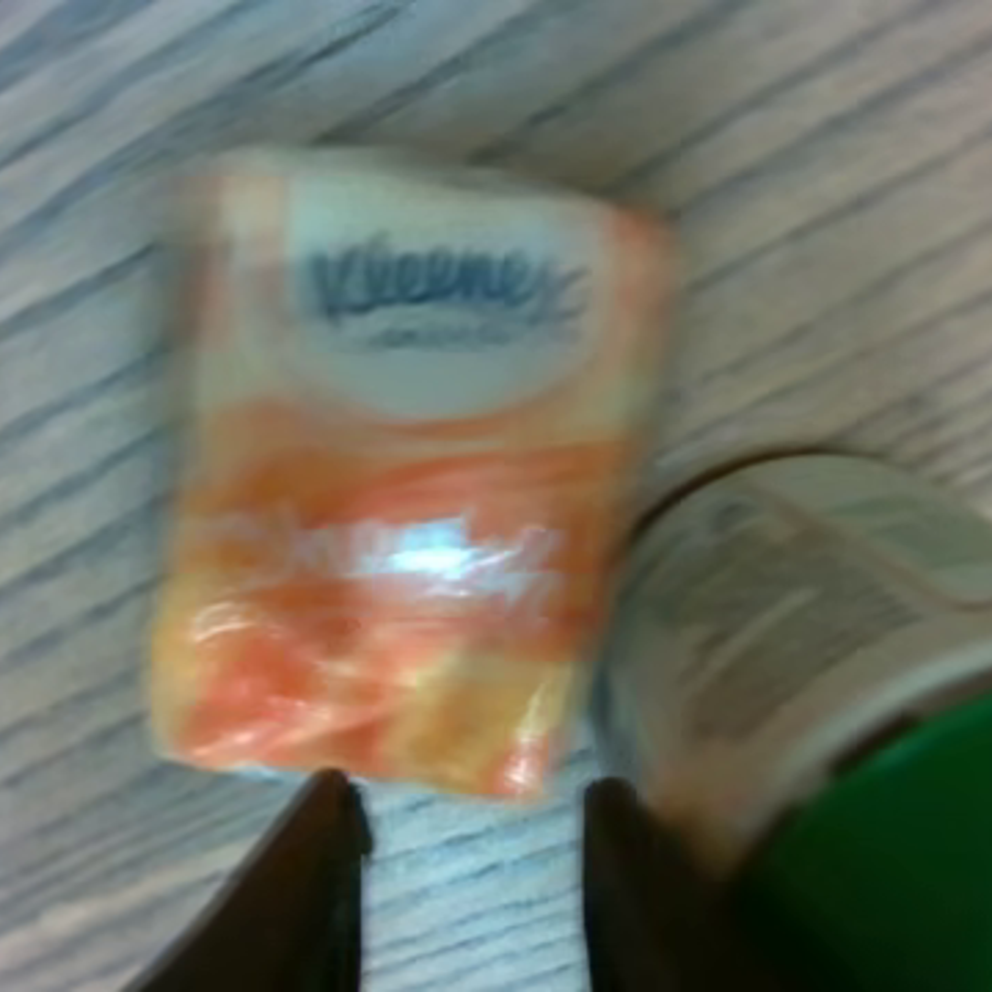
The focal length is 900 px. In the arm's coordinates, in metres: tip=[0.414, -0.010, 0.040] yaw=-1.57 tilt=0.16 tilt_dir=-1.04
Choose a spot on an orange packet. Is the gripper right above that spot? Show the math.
Orange packet: pixel (422, 356)
Where the gripper would land: (478, 732)
Offset right in the image: about -0.005 m
Offset up in the image: about 0.046 m
Image right, in the arm's axes = (cos(yaw), sin(yaw)) = (cos(-1.57), sin(-1.57)) = (0.001, -1.000)
Image up, in the arm's axes = (-sin(yaw), cos(yaw)) = (1.000, 0.001)
Move = offset right * image right + offset up * image up = -0.005 * (0.001, -1.000) + 0.046 * (1.000, 0.001) = (0.046, 0.005) m
New position = tip + move = (0.414, -0.010) + (0.046, 0.005) = (0.460, -0.005) m
Length of the move = sqrt(0.046^2 + 0.005^2) = 0.046 m
Lined up (within 0.02 m)? 0.046 >= 0.02, so no
